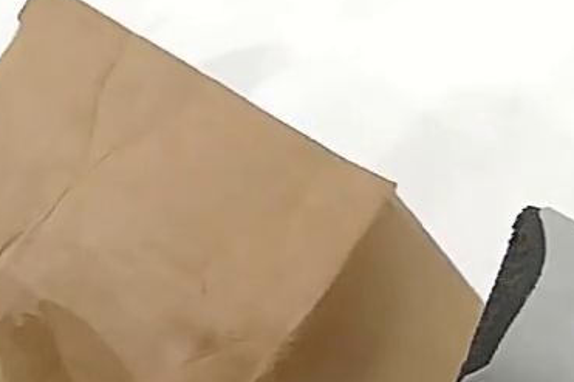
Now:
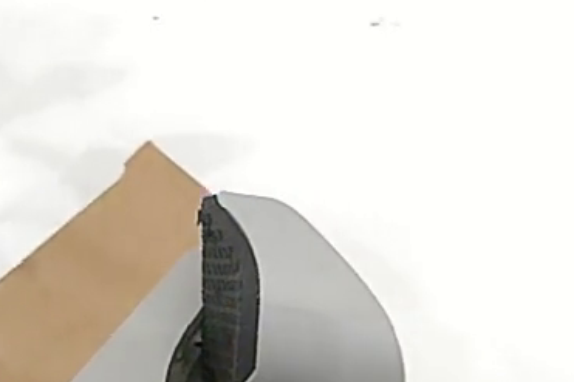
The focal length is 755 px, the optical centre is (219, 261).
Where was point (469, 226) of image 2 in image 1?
[547, 38]
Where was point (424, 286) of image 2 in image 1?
[497, 123]
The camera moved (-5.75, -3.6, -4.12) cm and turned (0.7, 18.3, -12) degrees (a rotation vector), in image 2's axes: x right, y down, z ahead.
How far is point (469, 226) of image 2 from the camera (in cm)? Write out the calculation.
Match in image 1: (547, 38)
Lens distortion: too large to triangulate
Depth ≈ 27.7 cm
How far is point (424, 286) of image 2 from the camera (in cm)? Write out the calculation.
Match in image 1: (497, 123)
Lens distortion: too large to triangulate
Depth ≈ 26.7 cm
